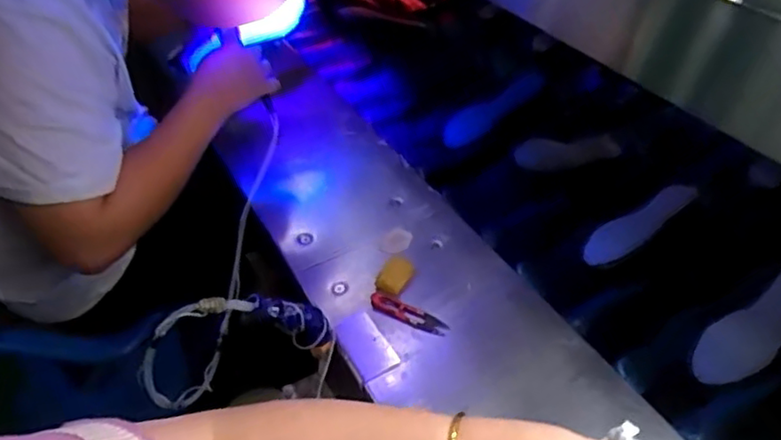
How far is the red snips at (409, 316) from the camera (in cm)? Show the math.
Edge pixels: (370, 296), (446, 330)
Real size ~ 9.8 cm
Size in pixels = sqrt((446 - 370)**2 + (330 - 296)**2) = 83 px
Focal length ~ 630 px
Distance = focal length * real size / size in pixels = 630 * 9.8 / 83 = 74.4 cm
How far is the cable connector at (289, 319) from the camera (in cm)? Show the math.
Edge pixels: (253, 295), (332, 341)
Real size ~ 9.4 cm
Size in pixels = sqrt((332 - 253)**2 + (341 - 295)**2) = 91 px
Distance = focal length * real size / size in pixels = 630 * 9.4 / 91 = 65.1 cm
